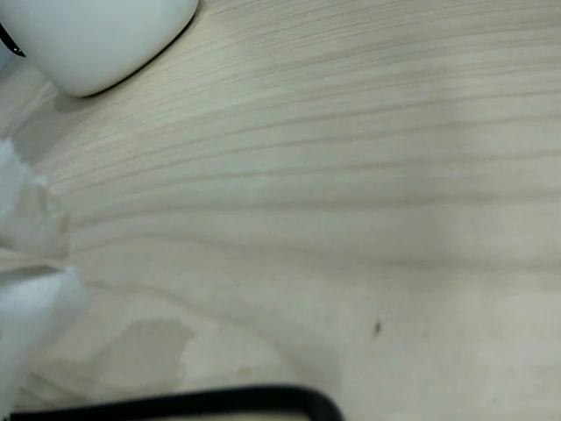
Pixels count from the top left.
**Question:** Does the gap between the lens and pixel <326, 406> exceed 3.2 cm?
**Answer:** yes

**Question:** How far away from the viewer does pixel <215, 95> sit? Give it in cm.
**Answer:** 14.2 cm

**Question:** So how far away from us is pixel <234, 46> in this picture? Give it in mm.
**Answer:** 160 mm

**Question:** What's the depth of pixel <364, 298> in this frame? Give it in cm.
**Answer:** 7.8 cm

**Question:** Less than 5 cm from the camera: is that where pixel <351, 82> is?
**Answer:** no

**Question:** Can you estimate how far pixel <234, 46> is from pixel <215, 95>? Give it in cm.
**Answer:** 2.8 cm

